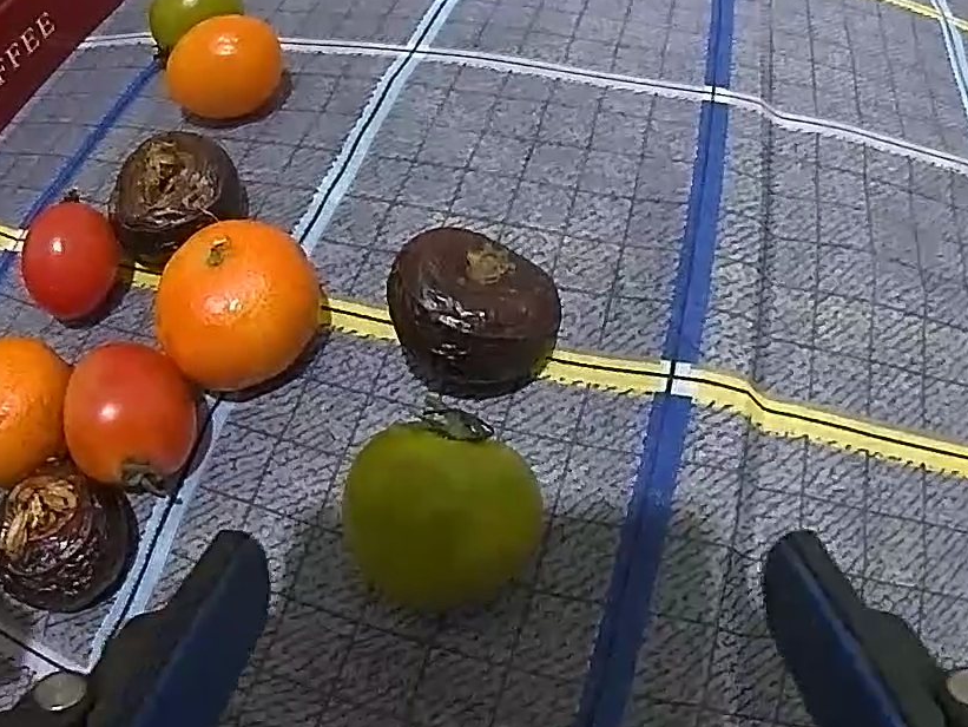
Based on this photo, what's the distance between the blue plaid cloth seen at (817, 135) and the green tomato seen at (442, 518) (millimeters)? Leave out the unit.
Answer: 173
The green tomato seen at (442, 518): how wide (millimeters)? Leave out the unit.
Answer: 38
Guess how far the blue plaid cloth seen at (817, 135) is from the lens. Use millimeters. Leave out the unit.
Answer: 214
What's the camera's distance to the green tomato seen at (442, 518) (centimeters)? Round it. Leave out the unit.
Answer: 12
